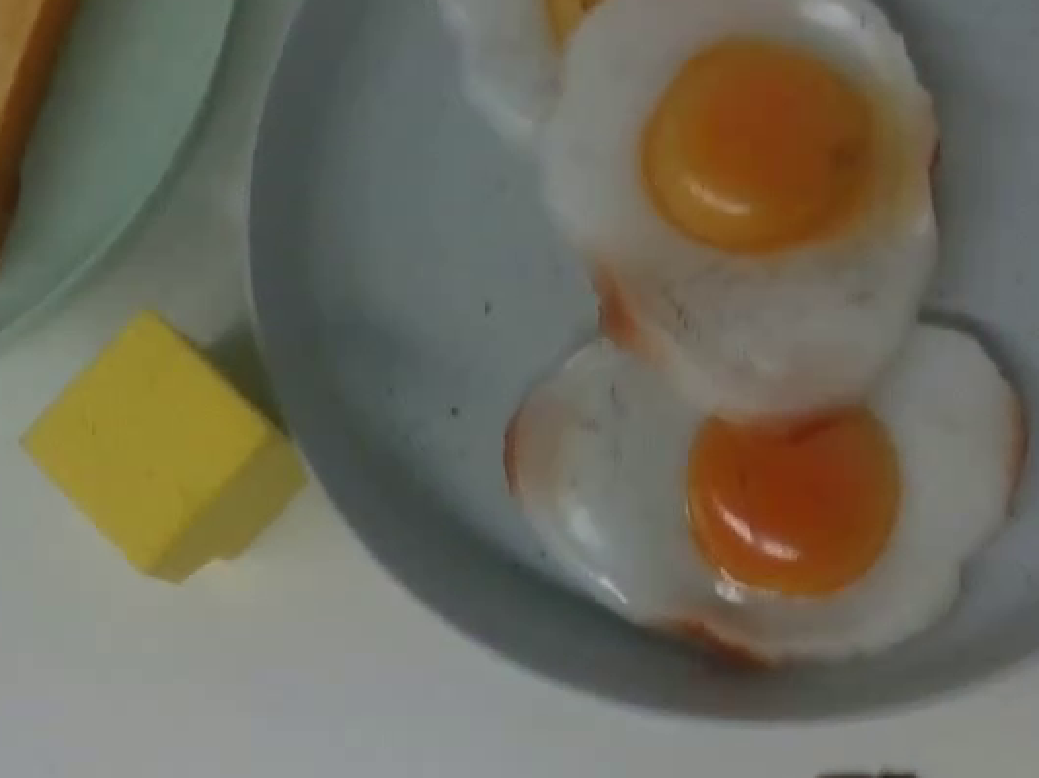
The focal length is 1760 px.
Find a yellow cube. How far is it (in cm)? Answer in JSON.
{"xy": [151, 443], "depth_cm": 31.8}
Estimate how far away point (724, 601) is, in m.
0.318
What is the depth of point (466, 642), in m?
0.334
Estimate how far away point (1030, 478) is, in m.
0.313
